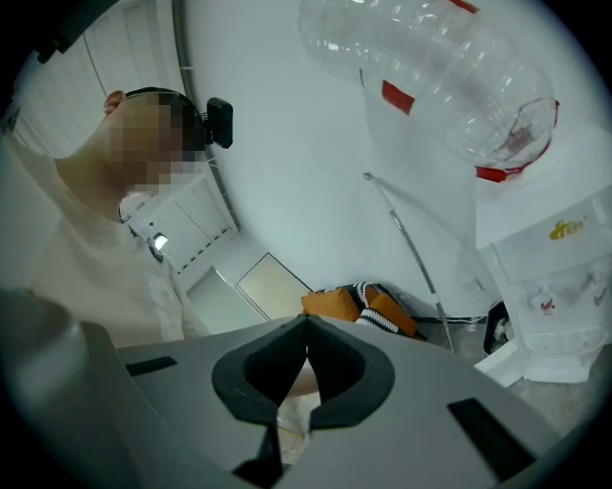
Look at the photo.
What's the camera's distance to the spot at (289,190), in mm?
980

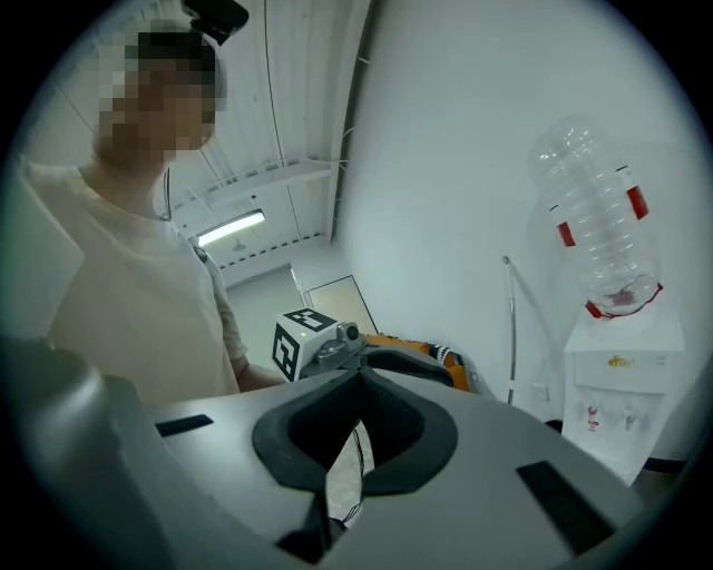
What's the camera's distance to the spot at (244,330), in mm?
2952

